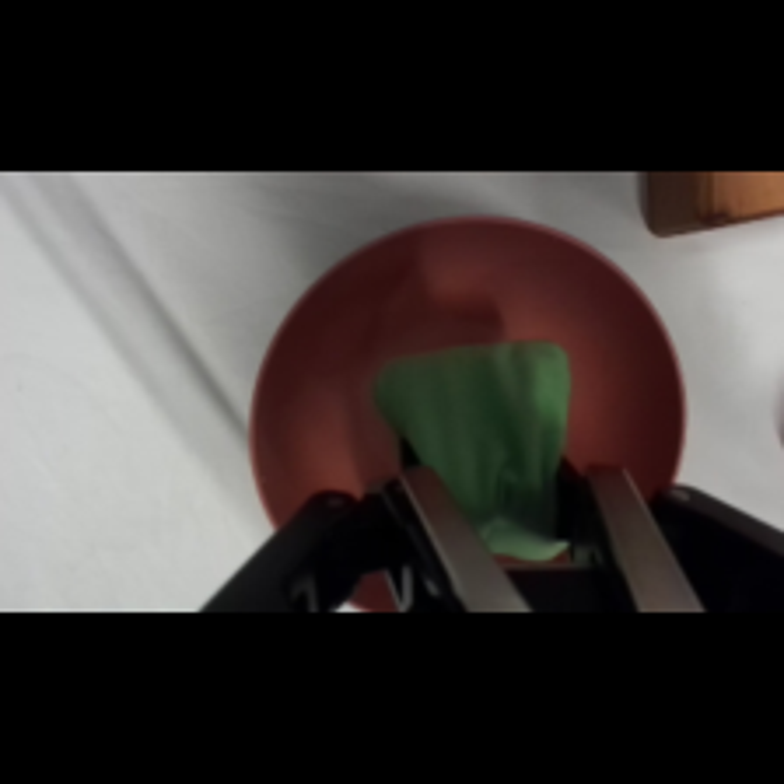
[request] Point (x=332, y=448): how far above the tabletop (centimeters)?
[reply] 1.6 cm.
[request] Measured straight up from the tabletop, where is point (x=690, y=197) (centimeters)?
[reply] 2.8 cm.
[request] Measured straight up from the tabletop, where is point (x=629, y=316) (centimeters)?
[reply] 5.1 cm.
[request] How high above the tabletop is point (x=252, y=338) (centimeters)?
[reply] 0.0 cm.
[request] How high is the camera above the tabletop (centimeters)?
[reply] 21.7 cm.
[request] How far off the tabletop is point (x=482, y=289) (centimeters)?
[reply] 1.5 cm.
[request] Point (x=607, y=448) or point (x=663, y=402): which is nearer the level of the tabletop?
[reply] Point (x=607, y=448).
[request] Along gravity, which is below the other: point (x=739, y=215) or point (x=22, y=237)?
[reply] Point (x=22, y=237).
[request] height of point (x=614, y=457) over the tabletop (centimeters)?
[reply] 3.5 cm.
